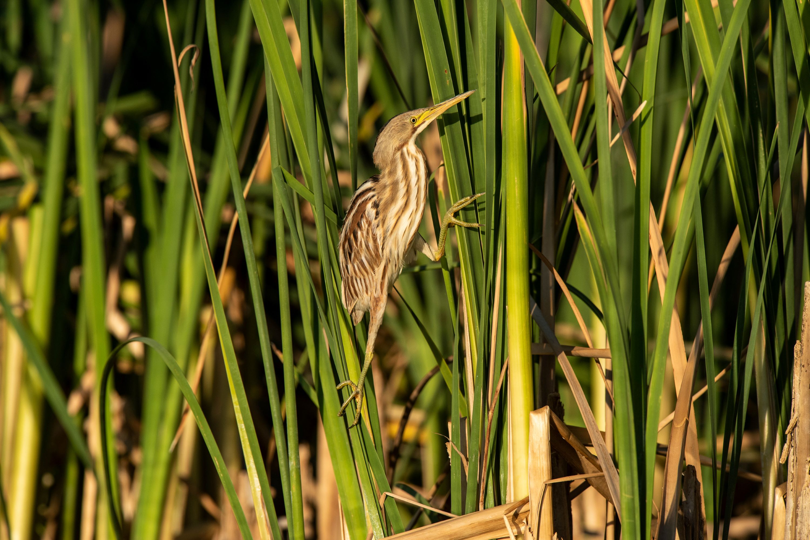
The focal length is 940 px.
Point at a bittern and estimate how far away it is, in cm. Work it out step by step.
Pixel: (389, 226)
Edges: (338, 414), (420, 110)
Apparent span = √((420 − 338)² + (414 − 110)²) = 315 px
Real span ≈ 24.5 cm
Distance from the camera = focal length × real span / apparent span = 940 × 24.5 / 315 = 73.1 cm
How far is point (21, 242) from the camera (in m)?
0.959
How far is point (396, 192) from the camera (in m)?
0.731
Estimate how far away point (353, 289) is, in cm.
75.4
